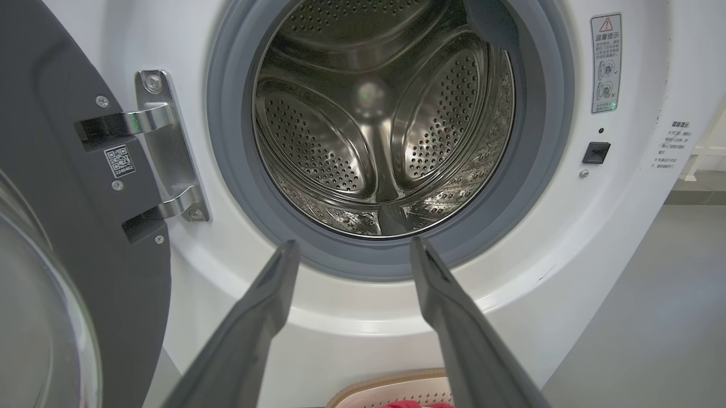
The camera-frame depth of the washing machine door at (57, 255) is 15.4 cm.
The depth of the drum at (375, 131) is 56.5 cm.
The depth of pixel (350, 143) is 57.8 cm.
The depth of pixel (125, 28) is 18.5 cm.
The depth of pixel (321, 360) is 37.8 cm.
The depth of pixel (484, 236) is 30.3 cm.
